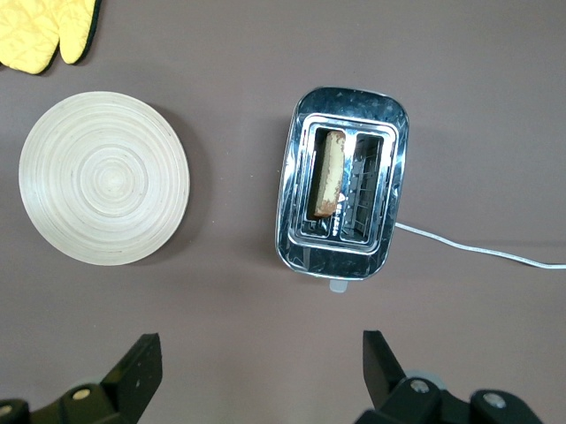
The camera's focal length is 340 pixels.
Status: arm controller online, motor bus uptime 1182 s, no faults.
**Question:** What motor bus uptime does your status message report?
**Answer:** The motor bus uptime is 1182 s.

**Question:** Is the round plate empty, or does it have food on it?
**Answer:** Empty

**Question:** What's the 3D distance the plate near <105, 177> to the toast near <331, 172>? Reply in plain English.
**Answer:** Between the plate near <105, 177> and the toast near <331, 172>, the distance is 0.437 meters.

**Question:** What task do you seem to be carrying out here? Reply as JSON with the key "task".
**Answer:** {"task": "making toast and probably moving the bread between the toaster and the plate"}

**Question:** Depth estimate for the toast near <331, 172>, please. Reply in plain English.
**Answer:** The range from the camera to the toast near <331, 172> is 0.400 meters.

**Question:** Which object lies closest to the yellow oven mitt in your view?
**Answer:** The round plate

